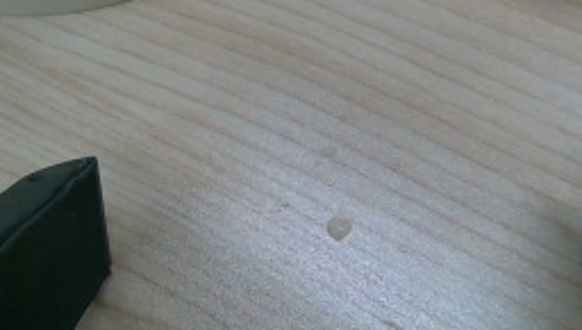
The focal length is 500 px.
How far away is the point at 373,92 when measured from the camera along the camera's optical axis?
11.4 centimetres

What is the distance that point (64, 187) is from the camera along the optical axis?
71mm

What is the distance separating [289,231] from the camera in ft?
0.331

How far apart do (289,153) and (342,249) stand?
23mm

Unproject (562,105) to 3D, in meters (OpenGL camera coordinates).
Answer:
(0.062, 0.014, -0.111)

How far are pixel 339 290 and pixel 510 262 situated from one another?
0.112 ft

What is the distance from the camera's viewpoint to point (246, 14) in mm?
123

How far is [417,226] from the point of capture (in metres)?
0.100

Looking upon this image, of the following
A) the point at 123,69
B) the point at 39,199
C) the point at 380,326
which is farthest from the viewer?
the point at 123,69

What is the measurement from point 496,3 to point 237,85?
0.228 feet

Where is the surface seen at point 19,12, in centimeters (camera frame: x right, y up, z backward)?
(-6.8, 3.8, -12.2)

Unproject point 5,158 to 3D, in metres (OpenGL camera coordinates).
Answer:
(-0.061, 0.002, -0.107)

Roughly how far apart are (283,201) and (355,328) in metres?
0.029

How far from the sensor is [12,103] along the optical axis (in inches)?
4.44

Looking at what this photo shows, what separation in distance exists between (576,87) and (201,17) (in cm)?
9.2

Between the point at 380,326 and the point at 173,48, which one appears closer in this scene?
the point at 380,326

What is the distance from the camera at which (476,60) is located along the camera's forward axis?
0.116 metres

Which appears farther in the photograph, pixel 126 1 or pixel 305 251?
pixel 126 1

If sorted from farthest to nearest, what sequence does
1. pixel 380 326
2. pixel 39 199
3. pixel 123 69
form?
pixel 123 69, pixel 380 326, pixel 39 199

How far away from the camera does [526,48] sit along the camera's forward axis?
117 mm

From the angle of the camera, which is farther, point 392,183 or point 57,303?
point 392,183

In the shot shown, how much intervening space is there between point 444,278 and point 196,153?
0.187ft

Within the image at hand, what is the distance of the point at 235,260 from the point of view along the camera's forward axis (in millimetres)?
98
